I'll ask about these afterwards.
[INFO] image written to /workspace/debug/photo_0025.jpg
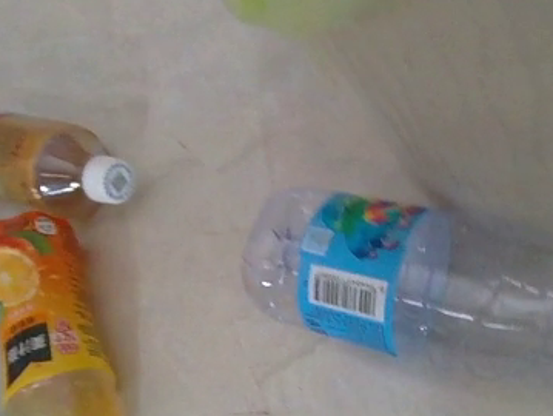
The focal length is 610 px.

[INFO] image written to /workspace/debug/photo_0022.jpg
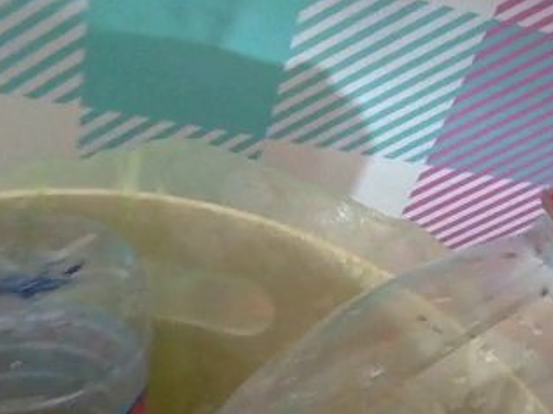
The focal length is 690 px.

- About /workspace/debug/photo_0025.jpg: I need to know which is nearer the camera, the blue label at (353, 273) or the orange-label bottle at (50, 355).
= blue label
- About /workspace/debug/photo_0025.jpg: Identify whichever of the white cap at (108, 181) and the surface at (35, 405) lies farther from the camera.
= white cap at (108, 181)
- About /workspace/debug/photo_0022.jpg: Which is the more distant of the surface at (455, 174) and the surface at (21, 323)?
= surface at (455, 174)
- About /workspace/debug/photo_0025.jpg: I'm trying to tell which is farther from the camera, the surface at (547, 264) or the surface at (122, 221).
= surface at (122, 221)
